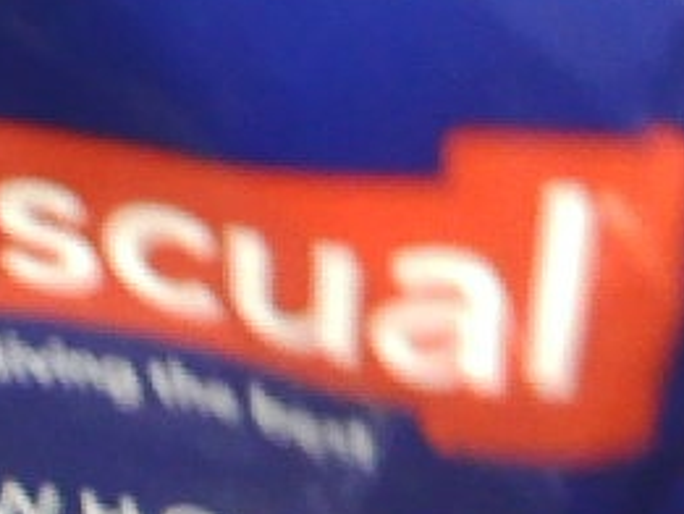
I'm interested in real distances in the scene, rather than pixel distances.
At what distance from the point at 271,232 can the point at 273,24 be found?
0.44 inches

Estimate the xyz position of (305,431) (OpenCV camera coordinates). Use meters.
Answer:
(-0.002, 0.009, 0.070)

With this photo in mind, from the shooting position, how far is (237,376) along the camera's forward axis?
0.222 feet

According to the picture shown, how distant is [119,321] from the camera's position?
6.5cm

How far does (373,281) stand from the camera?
0.211ft

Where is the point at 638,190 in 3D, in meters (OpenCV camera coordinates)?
(0.014, -0.003, 0.063)

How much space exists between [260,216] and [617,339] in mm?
19

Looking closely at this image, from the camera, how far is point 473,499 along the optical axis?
0.074 m

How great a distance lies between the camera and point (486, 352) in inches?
2.66

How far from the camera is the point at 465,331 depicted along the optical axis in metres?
0.067

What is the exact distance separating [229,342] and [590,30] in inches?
0.93

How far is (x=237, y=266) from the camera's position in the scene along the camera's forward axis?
0.063 metres

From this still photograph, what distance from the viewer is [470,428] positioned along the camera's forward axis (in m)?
0.071

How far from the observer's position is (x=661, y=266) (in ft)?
0.215

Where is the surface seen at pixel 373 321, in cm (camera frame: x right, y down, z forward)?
(0.1, 0.3, 6.6)
